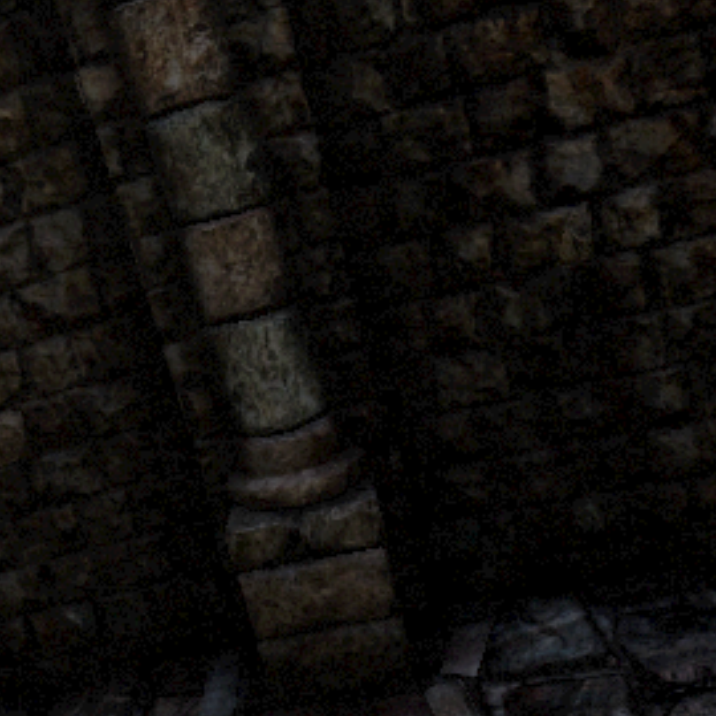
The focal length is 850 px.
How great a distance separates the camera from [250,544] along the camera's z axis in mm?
5476

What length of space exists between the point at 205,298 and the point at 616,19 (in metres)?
3.00

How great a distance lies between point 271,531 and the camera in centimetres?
546

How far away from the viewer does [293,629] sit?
18.6 ft

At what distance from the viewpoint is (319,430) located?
216 inches

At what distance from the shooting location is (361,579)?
5565 millimetres

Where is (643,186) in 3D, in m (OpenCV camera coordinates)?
(1.74, -1.09, 5.69)

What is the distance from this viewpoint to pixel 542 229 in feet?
18.8

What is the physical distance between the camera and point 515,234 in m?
5.74

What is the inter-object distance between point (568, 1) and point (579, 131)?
774 millimetres

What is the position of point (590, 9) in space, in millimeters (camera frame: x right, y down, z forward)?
(1347, -2108, 5345)

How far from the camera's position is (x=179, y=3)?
463 cm

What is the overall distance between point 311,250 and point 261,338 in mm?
637

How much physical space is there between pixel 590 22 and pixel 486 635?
4052mm

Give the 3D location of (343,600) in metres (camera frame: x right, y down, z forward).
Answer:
(-0.14, 1.57, 5.61)

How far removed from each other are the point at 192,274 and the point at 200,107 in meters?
1.04

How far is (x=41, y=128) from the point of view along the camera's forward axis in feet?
17.3
